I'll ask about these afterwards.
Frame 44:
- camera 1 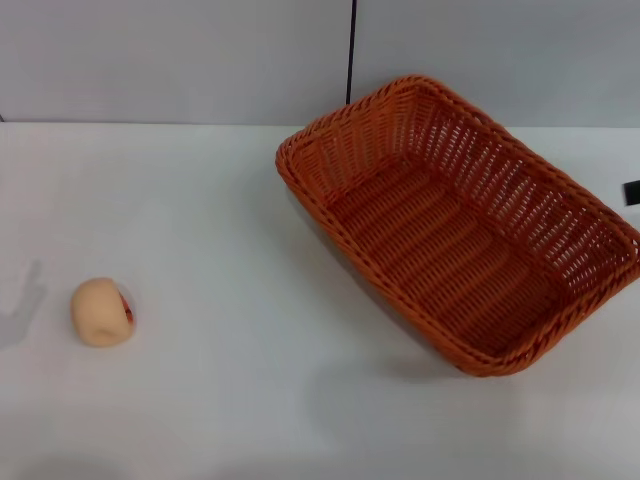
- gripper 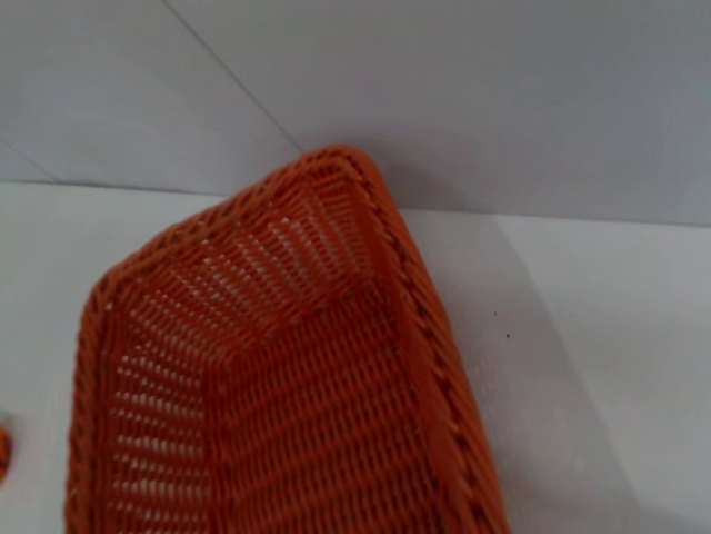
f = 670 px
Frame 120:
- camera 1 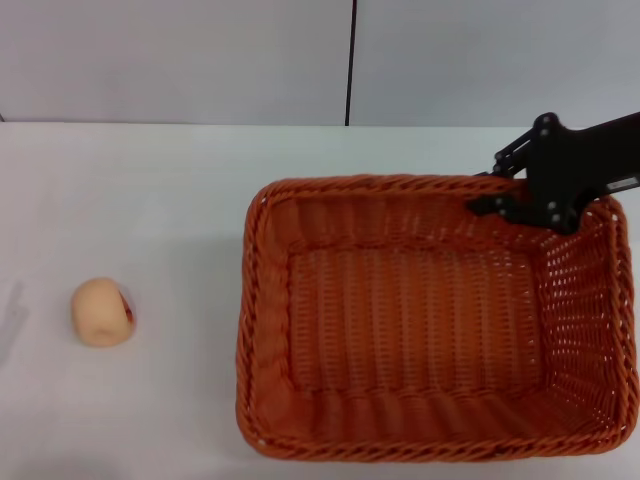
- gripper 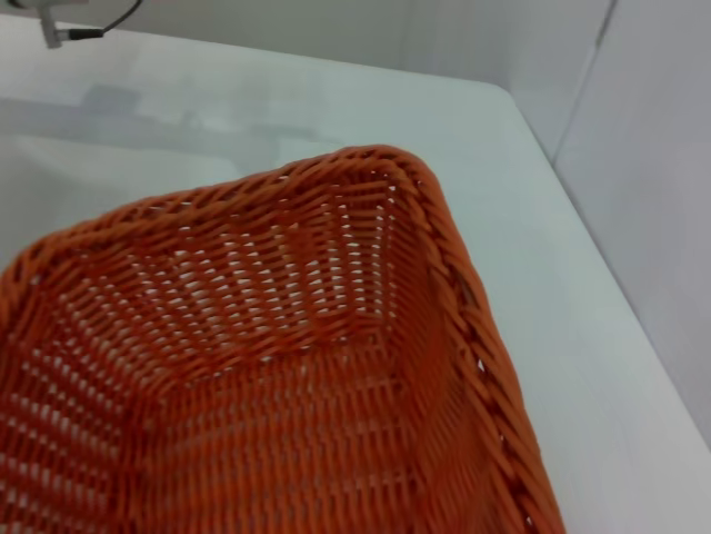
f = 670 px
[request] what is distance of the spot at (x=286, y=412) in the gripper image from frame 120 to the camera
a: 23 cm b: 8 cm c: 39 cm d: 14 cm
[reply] c: 39 cm
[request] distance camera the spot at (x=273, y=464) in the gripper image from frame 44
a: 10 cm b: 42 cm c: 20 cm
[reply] b: 42 cm
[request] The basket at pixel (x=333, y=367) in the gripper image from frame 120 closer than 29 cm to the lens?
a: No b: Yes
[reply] a: No
